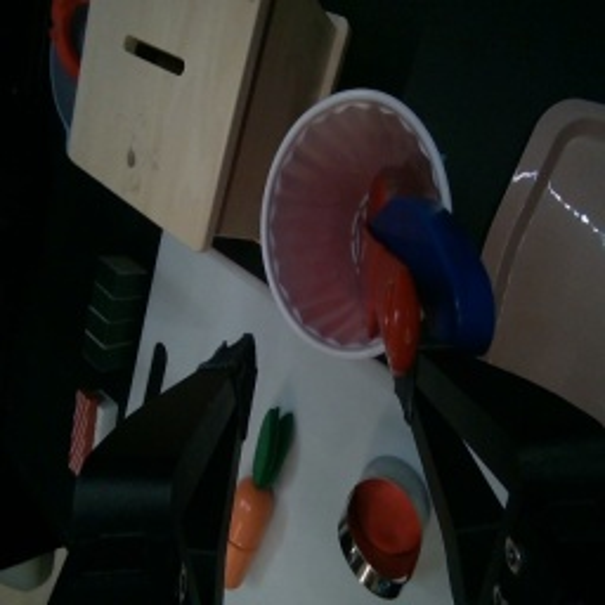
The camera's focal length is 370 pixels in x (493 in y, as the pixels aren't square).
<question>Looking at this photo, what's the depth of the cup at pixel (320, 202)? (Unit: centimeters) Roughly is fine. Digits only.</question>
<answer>25</answer>
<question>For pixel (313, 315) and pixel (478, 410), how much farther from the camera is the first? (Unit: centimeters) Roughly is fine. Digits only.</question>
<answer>14</answer>
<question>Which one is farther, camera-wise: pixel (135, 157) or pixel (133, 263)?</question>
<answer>pixel (133, 263)</answer>
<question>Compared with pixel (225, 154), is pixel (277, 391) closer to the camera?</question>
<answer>no</answer>
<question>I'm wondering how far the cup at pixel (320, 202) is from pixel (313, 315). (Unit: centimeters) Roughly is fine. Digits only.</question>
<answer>6</answer>
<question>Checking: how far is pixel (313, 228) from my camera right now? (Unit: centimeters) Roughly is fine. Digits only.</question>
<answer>25</answer>
